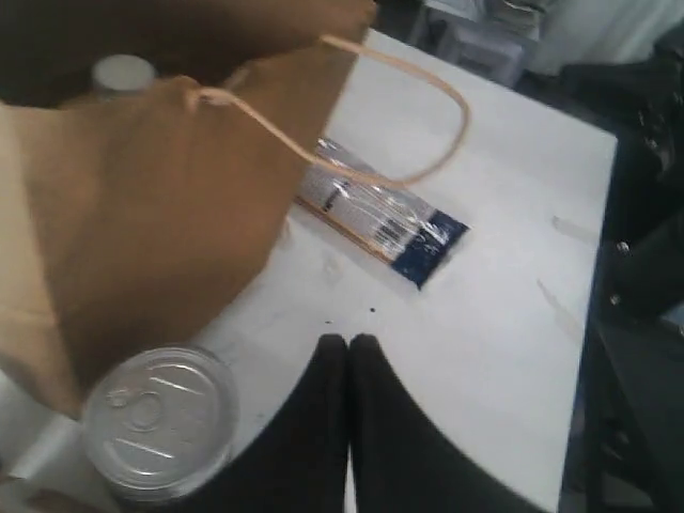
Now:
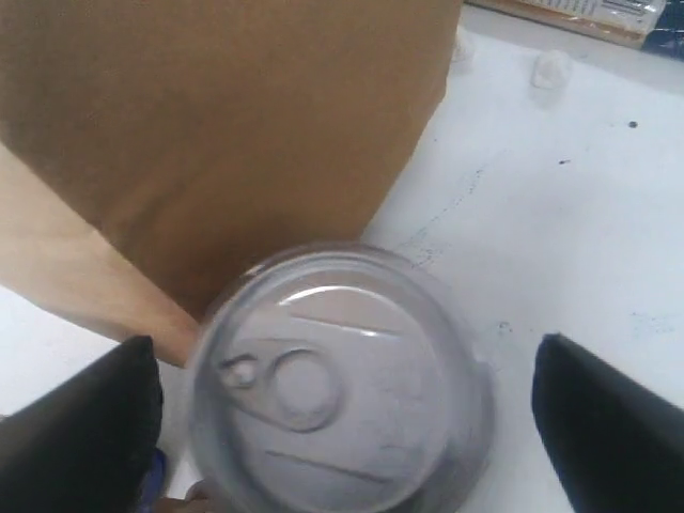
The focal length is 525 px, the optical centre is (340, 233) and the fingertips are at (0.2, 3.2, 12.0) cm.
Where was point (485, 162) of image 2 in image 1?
[284, 310]
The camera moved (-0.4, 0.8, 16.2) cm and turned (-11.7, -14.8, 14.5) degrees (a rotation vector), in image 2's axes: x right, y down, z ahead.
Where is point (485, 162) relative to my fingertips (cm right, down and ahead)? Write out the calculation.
Same point in image 1: (284, 310)
Lens distortion: small
Without the rotation = (284, 310) rotated by (11.7, 14.8, -14.5) degrees = (427, 197)
Disparity in x = 427 - 485 = -58 px
Pixels from centre = 427 - 340 = 87 px
Depth = (focal length * move right - pixels from centre * move ahead) / disparity = (525 * (-0.4) - 87 * 16.2) / (-58) = (-210 - 1409.4) / (-58) = -1619.4 / (-58) = 27.9 cm
Right of the camera = (x - centre x) * depth / focal length = (485 - 340) * 27.9 / 525 = 7.7 cm
Down from the camera = (y - centre y) * depth / focal length = (162 - 233) * 27.9 / 525 = -3.8 cm
From the fingertips = (right, down, depth) - fingertips = (7.7, -3.8, 27.9) - (0.2, 3.2, 12.0) = (7.5, -7.0, 15.9) cm
Between the fingers? no
